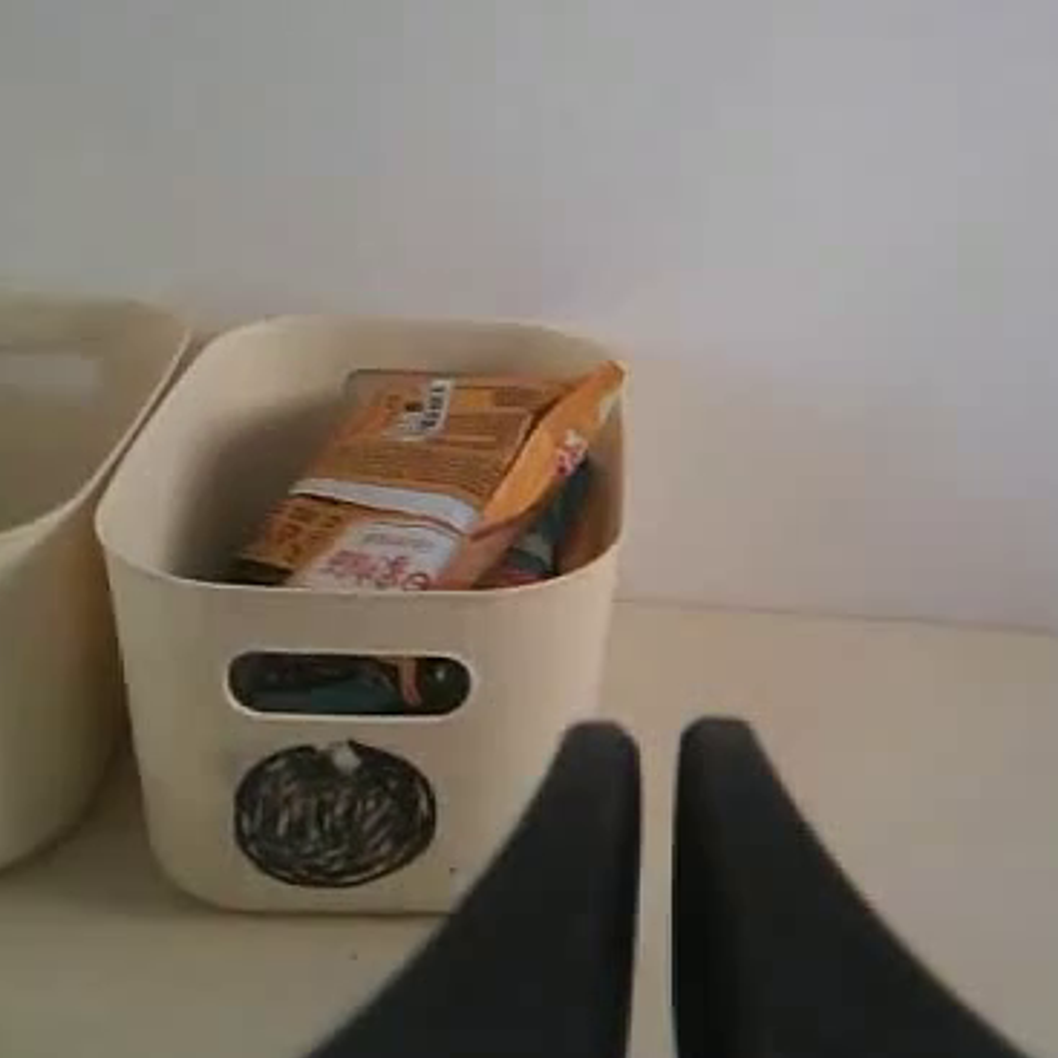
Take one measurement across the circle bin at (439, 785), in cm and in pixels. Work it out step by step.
Actual size ≈ 15.8 cm
Edge pixels: (119, 614), (609, 614)
Size in the image = 609 − 119 = 490 px
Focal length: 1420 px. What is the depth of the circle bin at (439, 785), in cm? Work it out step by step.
Distance from the camera = focal length × actual size / size in the image = 1420 × 15.8 / 490 = 45.8 cm
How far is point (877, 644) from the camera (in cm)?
71.5
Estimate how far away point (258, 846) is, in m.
0.49
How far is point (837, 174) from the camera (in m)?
0.63
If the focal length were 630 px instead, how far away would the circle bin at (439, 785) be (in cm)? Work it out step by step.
Distance from the camera = focal length × actual size / size in the image = 630 × 15.8 / 490 = 20.3 cm
